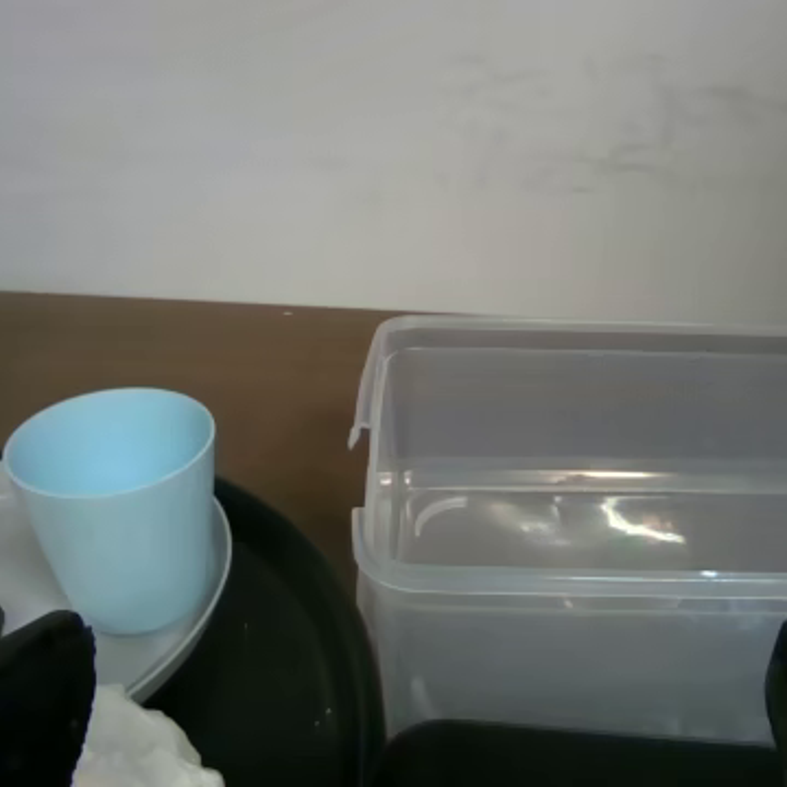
If this photo were placed immediately to the right of another photo, would the blue cup be closer to the join than to this photo's outer edge?
A: no
B: yes
B
Is a small rightward camera yaw a good way to centre the blue cup?
A: no
B: yes
A
